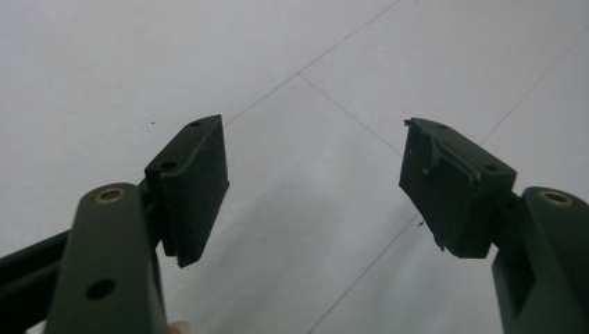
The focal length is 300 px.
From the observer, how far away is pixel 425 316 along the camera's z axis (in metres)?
0.10

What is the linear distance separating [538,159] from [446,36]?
0.270 feet

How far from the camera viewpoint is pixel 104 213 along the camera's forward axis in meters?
0.07

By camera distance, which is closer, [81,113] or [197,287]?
[197,287]

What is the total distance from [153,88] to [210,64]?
3.2 centimetres

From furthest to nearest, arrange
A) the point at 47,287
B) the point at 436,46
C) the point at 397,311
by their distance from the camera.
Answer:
the point at 436,46, the point at 397,311, the point at 47,287

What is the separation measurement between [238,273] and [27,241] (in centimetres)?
8.6

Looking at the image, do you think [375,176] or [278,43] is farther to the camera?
[278,43]

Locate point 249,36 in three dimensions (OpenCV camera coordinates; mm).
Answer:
(-25, -75, 173)

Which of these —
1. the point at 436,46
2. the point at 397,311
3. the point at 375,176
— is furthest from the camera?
the point at 436,46

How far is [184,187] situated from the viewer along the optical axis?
7.7 centimetres

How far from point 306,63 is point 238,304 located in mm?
121

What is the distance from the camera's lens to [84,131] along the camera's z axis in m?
0.14

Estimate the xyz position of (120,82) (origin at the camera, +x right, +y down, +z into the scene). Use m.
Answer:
(-0.092, -0.044, 0.158)

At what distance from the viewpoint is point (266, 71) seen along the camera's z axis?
160 millimetres

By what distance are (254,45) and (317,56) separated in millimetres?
36

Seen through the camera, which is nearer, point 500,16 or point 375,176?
point 375,176

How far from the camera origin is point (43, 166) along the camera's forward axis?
135 mm

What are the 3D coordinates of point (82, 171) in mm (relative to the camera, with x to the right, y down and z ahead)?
(-94, 2, 133)

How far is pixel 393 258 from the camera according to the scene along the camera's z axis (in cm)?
11.3

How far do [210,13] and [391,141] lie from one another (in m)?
0.13

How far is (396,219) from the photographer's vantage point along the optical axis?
12.0 centimetres

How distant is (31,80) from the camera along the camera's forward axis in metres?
0.16
